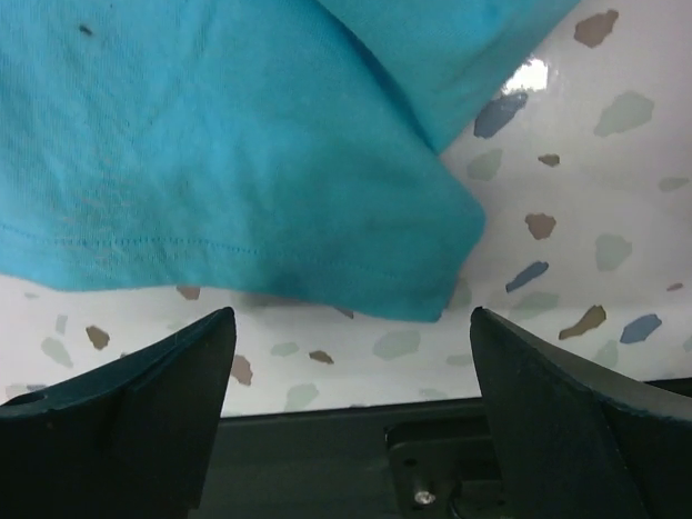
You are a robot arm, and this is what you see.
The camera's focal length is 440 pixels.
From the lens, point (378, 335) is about 166 mm away.
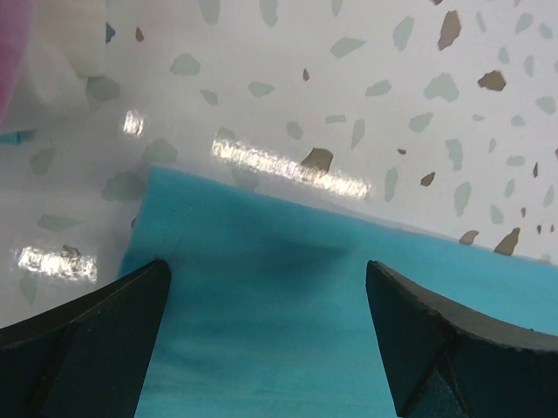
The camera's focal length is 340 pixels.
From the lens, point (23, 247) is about 135 mm away.
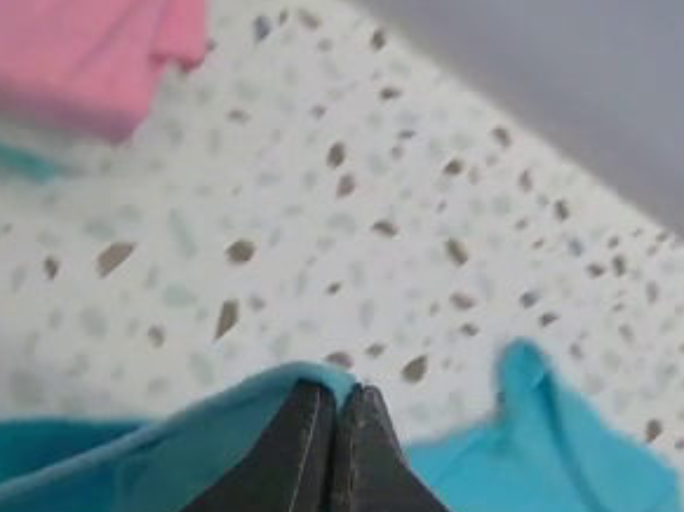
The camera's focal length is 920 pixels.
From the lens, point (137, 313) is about 517 mm away.
